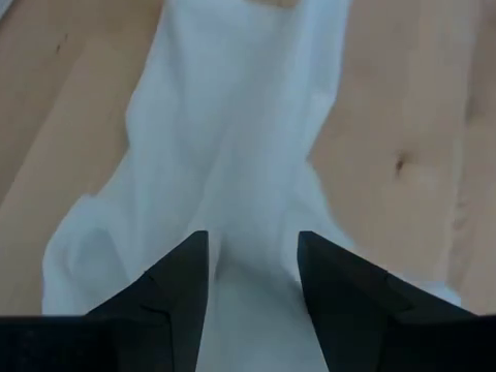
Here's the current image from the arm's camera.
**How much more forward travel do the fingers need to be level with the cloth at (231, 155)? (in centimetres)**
I'd say 4.5 cm.

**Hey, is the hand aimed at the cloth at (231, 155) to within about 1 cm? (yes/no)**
no

